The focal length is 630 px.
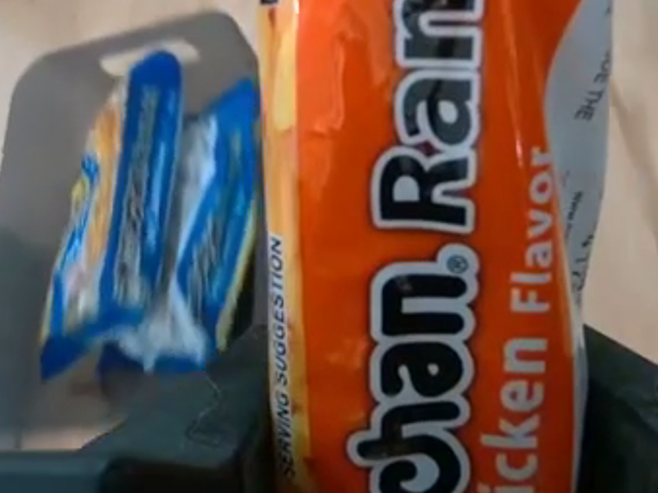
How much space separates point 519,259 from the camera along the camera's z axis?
0.202ft

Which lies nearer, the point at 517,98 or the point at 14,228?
the point at 517,98

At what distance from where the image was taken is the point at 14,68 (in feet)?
1.560

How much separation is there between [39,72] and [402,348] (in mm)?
339

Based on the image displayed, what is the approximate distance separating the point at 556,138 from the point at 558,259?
1.2cm

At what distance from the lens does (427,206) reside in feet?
0.199

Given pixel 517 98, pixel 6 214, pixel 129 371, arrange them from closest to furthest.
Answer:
pixel 517 98, pixel 6 214, pixel 129 371

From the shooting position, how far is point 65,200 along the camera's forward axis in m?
0.357

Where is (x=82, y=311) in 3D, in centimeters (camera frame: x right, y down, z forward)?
(-10.6, 2.8, 27.9)

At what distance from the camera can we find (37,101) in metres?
0.346

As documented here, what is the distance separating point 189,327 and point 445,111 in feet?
0.796

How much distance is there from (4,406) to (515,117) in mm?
383

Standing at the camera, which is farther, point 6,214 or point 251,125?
point 6,214

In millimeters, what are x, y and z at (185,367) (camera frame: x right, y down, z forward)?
(-67, 56, 302)

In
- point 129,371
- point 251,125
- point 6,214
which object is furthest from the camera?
point 129,371

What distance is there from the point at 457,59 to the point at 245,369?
43mm

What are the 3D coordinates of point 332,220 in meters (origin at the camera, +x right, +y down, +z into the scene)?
(0.000, -0.003, 0.062)

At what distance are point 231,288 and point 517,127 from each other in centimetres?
24.3

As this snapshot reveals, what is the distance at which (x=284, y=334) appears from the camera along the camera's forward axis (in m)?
0.067

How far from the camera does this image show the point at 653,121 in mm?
288

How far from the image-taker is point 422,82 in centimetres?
5.9

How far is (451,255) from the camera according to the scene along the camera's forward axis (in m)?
0.061

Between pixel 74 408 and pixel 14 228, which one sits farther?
pixel 74 408
